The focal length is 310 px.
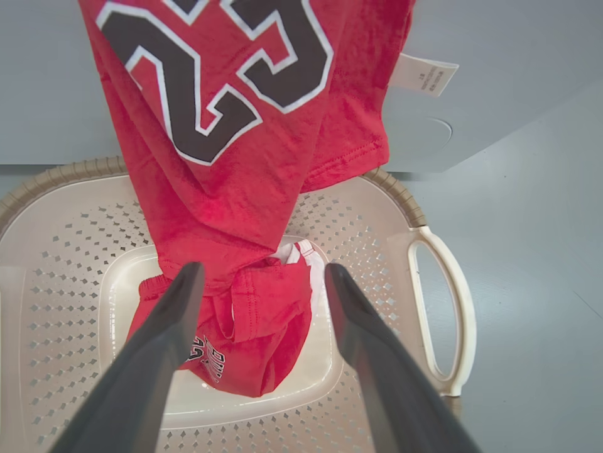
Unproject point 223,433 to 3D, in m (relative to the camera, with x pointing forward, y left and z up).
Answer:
(0.237, 0.061, -0.162)

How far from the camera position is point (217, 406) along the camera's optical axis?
25.9cm

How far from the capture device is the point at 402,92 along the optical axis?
22.7 centimetres

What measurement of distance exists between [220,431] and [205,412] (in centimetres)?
2.6

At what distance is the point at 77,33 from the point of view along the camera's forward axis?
0.151 m

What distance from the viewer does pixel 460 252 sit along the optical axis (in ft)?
1.431

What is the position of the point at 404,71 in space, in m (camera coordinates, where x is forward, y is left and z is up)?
(0.202, -0.066, 0.100)

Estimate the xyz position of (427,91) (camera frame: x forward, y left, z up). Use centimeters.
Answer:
(22.8, -9.1, 9.7)

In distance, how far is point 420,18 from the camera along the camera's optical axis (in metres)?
0.157

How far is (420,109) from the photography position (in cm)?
25.4

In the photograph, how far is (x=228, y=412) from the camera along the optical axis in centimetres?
25.7

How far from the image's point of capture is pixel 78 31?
150 millimetres

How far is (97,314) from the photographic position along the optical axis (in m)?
0.249

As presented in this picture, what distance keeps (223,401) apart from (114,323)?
0.121 m
